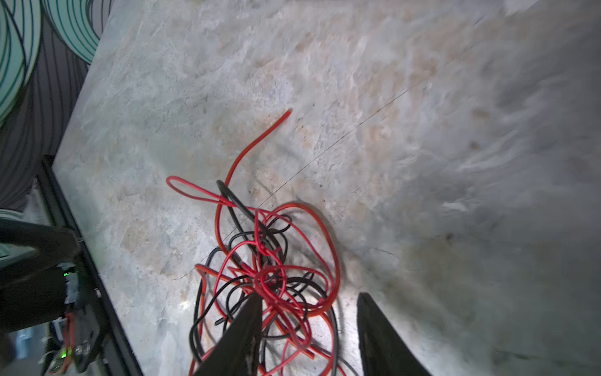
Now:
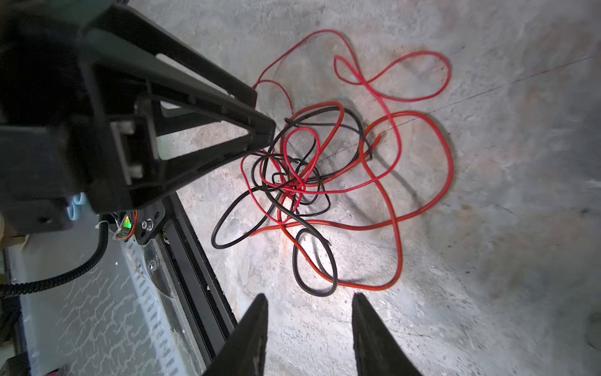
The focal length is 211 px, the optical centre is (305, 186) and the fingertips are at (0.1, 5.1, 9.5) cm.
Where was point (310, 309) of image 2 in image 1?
out of view
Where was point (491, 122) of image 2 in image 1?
[350, 166]
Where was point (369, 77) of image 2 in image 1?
[248, 147]
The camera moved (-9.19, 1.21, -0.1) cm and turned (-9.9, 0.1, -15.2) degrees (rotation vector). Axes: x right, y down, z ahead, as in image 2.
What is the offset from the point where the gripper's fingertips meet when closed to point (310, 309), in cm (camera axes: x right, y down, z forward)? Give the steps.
Same point in image 1: out of view, so can't triangulate
Depth by eye ≈ 18.7 cm
Right of the camera ≈ 0.4 cm
Down from the camera ≈ 10.2 cm
Offset = (right, down, depth) - fingertips = (0.4, 10.2, 18.7) - (0.1, 5.1, 9.5) = (0.3, 5.1, 9.2) cm
Would the fingertips close on that exact spot? no
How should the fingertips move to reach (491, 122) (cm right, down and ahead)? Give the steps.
Same point in image 1: (350, 166)
Lens distortion: small
Without the rotation = (350, 166) rotated by (9.9, -0.1, 15.2) degrees = (359, 142)
Shift in x = 359 - 491 = -132 px
Pixels from centre = 359 - 305 = 54 px
Depth = (focal length * move right - pixels from centre * move ahead) / shift = (211 * (-9.19) - 54 * (-0.1)) / (-132) = (-1939.09 - (-5.4)) / (-132) = -1933.69 / (-132) = 14.6 cm
Right of the camera ≈ 12.9 cm
Down from the camera ≈ -4.1 cm
Offset = (right, down, depth) - fingertips = (12.9, -4.1, 14.6) - (0.1, 5.1, 9.5) = (12.8, -9.2, 5.1) cm
Would the fingertips close on that exact spot? no
